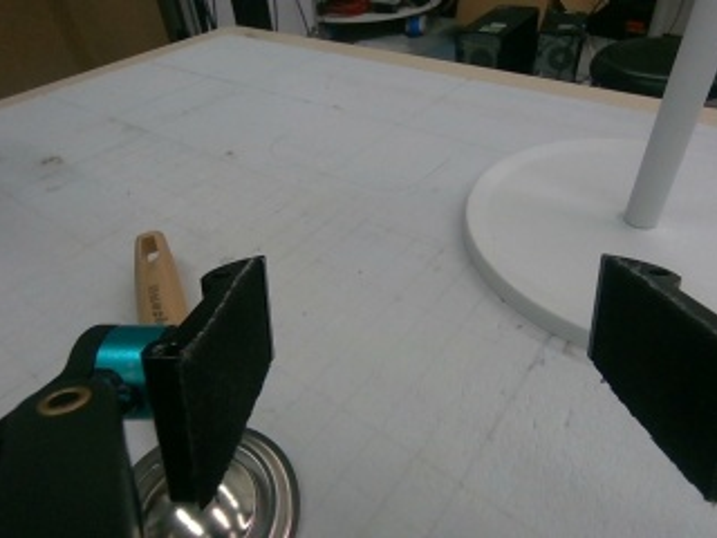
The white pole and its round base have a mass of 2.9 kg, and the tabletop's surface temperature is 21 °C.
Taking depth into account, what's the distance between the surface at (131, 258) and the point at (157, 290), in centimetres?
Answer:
about 7.6 cm
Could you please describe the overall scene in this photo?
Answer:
A gripper with two black, flat-faced fingers is held open over a whitish tabletop with a light wooden edge. Near the left finger are a wooden handle and a shiny round metal object, and on the right is a white round base with a pole rising from it. Dark boxy equipment and other clutter can be seen in the background.
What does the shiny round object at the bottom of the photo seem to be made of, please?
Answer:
Shiny metal, perhaps stainless steel
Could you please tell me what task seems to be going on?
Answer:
Possibly reaching for a tabletop object
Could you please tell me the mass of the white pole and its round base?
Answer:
The white pole and its round base have a mass of 2.9 kg.
